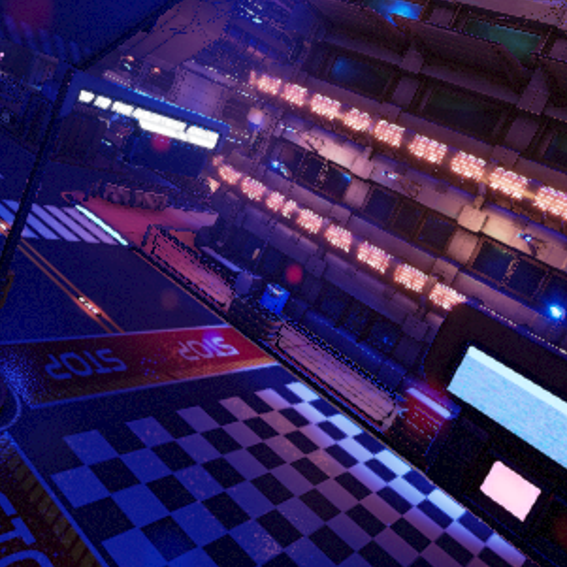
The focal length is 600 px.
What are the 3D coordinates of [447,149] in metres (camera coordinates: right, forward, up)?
(6.04, 22.63, 5.13)

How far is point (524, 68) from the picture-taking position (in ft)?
68.1

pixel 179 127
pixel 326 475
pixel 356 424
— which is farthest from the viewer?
pixel 356 424

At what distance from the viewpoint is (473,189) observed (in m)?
23.2

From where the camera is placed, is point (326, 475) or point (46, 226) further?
point (46, 226)

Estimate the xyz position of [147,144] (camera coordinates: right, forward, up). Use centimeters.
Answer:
(-333, 1417, 345)

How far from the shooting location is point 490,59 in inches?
822

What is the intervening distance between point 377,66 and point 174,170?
14006mm

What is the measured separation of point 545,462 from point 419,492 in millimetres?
13790

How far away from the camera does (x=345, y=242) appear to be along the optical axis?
25.0m

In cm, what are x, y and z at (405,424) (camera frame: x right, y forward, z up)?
(381, 2029, -435)

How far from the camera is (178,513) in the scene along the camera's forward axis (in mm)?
13057

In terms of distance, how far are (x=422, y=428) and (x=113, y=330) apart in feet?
34.2

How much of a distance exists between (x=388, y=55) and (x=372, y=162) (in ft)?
15.0

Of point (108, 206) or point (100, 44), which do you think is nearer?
point (100, 44)

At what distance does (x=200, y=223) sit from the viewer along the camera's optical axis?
119 feet

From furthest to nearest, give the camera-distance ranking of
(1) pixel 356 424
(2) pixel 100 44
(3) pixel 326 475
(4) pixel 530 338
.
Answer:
(1) pixel 356 424 → (3) pixel 326 475 → (2) pixel 100 44 → (4) pixel 530 338

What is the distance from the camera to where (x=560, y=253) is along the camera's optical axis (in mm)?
21574

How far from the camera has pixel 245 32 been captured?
4334 cm

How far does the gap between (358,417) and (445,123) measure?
1195 centimetres

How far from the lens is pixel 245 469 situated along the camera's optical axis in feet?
51.2

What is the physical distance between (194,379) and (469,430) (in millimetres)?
13462

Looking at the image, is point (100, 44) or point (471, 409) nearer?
point (471, 409)
